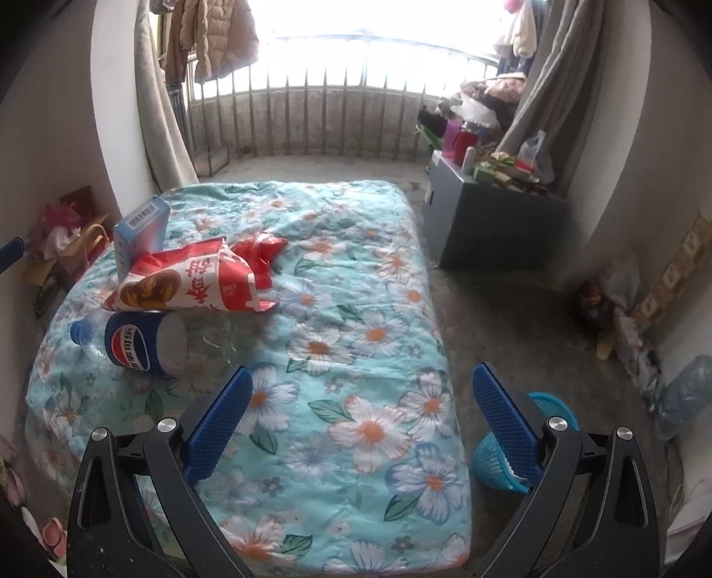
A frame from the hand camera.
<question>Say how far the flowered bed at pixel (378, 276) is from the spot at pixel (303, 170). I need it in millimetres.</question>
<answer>1716mm</answer>
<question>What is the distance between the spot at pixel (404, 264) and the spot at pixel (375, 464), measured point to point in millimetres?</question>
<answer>255mm</answer>
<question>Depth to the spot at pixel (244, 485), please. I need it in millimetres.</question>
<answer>167mm</answer>
